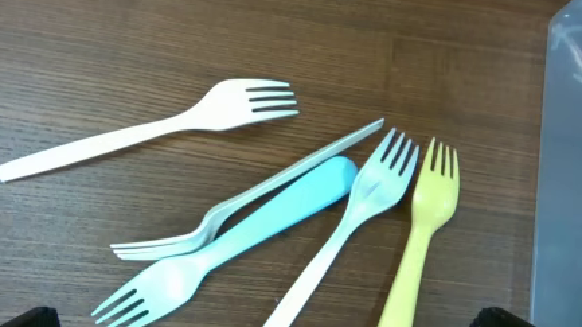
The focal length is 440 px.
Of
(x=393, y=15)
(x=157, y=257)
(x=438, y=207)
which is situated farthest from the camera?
(x=393, y=15)

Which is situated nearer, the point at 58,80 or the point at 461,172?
the point at 58,80

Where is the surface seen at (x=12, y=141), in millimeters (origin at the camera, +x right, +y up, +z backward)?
(-153, 12, -232)

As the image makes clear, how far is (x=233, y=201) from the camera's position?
238 millimetres

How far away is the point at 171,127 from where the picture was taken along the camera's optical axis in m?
0.242

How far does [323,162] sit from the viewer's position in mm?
256

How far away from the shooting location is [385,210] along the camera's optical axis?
0.243 meters

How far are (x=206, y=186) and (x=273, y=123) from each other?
54 mm

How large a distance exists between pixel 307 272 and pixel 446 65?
16.0cm

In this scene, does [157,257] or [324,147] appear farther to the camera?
[324,147]

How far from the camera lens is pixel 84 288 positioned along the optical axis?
0.219m

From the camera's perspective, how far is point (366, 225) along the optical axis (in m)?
0.250

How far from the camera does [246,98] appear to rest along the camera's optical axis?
24.1 centimetres

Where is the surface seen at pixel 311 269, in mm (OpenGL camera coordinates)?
(11, -58, -236)

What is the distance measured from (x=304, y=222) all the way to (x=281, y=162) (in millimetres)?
37

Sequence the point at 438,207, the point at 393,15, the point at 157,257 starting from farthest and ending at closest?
1. the point at 393,15
2. the point at 438,207
3. the point at 157,257

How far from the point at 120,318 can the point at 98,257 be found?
3.4 centimetres

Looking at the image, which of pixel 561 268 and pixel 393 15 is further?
pixel 393 15

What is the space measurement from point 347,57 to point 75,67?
16.3 cm

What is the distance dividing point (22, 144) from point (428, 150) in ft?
0.764

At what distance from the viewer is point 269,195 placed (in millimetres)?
246

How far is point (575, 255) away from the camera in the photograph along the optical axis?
0.228 m

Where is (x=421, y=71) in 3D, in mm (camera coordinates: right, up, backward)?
(82, 58, -282)
